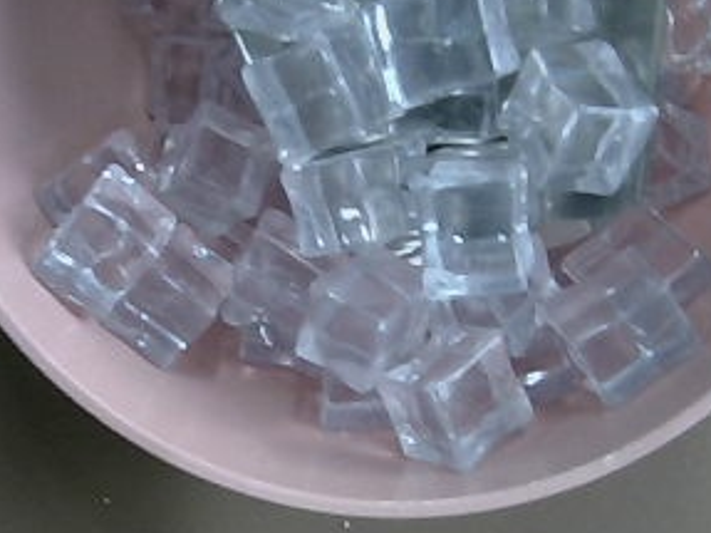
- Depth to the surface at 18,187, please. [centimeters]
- 26.4 centimetres
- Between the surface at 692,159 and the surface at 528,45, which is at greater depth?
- the surface at 692,159
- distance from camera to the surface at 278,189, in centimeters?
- 26.6 centimetres
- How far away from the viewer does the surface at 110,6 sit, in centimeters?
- 30.0 centimetres
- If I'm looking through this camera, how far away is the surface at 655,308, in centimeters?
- 25.1 centimetres
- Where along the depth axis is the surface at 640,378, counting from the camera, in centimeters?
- 24.9 centimetres
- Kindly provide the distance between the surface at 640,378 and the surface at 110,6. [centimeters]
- 16.3 centimetres
